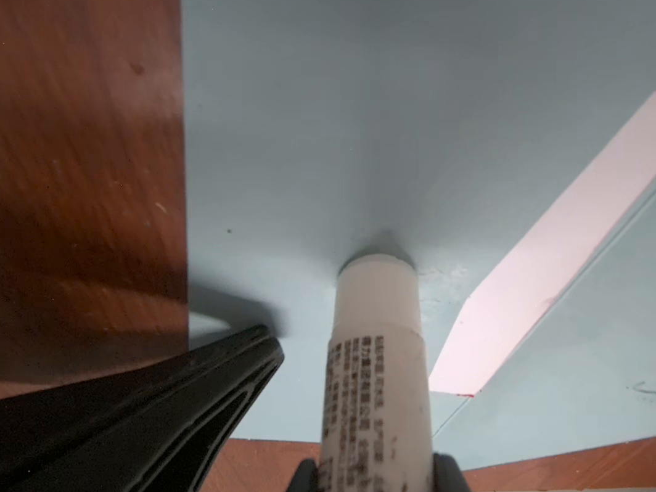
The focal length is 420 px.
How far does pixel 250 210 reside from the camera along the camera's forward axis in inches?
4.20

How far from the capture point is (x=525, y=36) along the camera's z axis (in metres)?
0.075

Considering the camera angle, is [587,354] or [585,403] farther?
[585,403]

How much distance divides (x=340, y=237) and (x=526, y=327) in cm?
7.7

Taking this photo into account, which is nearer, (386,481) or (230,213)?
(386,481)

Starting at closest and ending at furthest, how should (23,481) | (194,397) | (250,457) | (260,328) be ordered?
(23,481)
(194,397)
(260,328)
(250,457)

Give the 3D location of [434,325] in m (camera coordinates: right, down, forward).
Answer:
(0.037, 0.025, 0.138)

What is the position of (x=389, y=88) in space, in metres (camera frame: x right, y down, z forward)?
(0.013, -0.030, 0.083)

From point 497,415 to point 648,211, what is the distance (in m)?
0.118

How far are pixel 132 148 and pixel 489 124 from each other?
78mm

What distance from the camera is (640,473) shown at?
0.243 metres

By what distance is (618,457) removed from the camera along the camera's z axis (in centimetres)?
22.5

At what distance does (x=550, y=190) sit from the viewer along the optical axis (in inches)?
3.87

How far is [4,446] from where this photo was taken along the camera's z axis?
0.098 metres

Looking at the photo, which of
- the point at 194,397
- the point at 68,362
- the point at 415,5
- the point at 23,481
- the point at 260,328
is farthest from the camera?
the point at 68,362

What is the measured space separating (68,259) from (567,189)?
132mm

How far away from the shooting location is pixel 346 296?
110 millimetres

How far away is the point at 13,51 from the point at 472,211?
0.100 metres

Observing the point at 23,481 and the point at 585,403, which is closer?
the point at 23,481

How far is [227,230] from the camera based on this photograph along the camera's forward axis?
11.1 cm

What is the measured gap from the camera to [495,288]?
0.408 feet

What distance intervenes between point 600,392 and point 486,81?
154mm

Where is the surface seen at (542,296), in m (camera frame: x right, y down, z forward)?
(0.069, 0.015, 0.126)
